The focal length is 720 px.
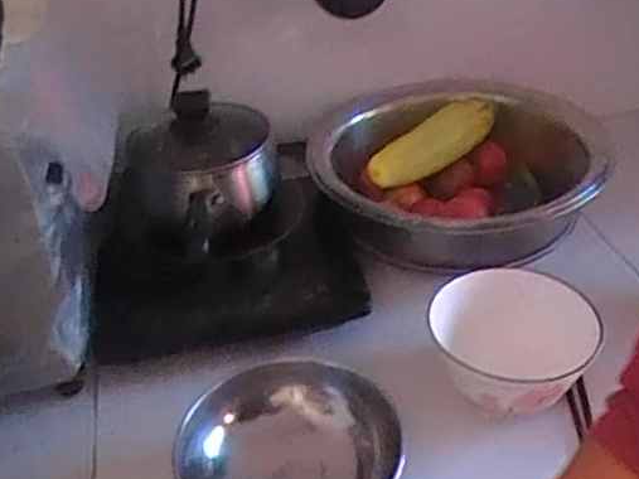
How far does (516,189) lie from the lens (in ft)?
3.186

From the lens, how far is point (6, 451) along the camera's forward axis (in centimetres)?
70.0

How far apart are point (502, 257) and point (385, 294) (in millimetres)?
148

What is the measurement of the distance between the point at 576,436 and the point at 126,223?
1.633 feet

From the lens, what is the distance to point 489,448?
0.644 m

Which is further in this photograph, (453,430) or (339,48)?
(339,48)

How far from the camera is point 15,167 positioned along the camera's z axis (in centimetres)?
55.5

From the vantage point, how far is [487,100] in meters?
0.947

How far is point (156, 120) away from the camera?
902 millimetres

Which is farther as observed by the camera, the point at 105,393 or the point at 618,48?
the point at 618,48

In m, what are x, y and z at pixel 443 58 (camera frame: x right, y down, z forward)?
(0.171, -0.250, 0.998)

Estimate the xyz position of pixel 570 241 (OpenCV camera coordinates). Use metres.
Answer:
(0.287, 0.002, 0.829)

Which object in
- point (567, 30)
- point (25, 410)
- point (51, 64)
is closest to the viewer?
point (51, 64)

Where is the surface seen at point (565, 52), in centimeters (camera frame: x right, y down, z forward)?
(35.3, -26.9, 103.7)

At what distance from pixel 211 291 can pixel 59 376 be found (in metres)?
0.178

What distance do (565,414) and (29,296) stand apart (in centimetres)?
49.5

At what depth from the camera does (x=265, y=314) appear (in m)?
0.780

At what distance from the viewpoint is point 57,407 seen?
71.6cm

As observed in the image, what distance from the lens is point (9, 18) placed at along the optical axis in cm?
65.6

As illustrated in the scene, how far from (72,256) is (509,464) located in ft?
1.445

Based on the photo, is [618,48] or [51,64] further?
[618,48]

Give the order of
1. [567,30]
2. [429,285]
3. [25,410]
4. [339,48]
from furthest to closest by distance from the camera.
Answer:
[567,30] → [339,48] → [429,285] → [25,410]

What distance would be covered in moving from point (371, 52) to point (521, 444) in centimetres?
51.6
